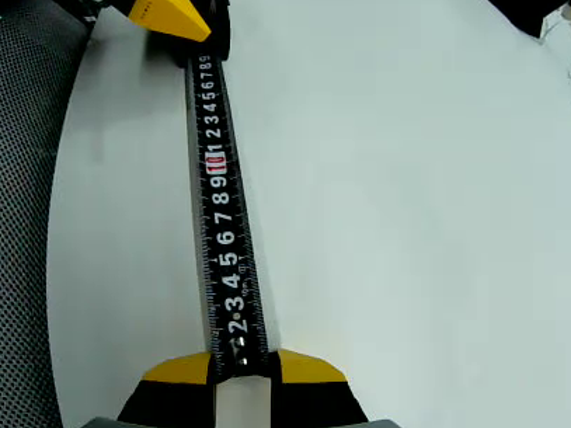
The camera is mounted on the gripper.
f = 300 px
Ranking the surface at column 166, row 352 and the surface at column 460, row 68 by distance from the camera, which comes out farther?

The surface at column 460, row 68 is deeper.

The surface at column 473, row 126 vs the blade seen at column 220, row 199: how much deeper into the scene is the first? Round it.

5 cm, approximately.

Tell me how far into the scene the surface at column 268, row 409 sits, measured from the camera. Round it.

It's about 12 cm away.

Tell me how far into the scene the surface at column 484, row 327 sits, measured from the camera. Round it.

14 cm.

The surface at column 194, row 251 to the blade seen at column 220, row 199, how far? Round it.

Roughly 3 cm.

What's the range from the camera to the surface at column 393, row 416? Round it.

Approximately 12 cm.

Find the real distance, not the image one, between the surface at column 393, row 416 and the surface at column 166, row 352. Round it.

~12 cm

